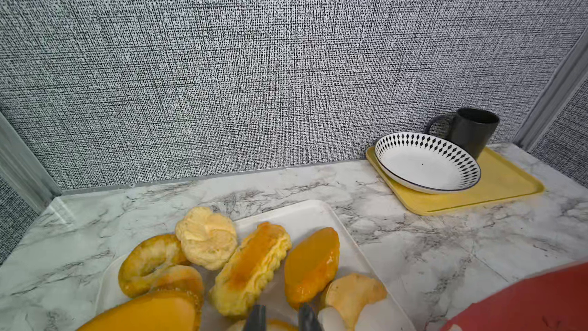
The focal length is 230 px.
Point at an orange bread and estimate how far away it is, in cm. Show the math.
Position in the image: (313, 260)
Edges: (285, 292), (338, 238)
Size in the image = sqrt((338 - 285)**2 + (292 - 238)**2) = 76 px
Real size ~ 9.6 cm
Distance from the camera = focal length * real size / size in the image = 230 * 9.6 / 76 = 29.1 cm
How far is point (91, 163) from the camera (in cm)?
48.7
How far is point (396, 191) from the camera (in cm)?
44.1
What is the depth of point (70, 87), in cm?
40.6
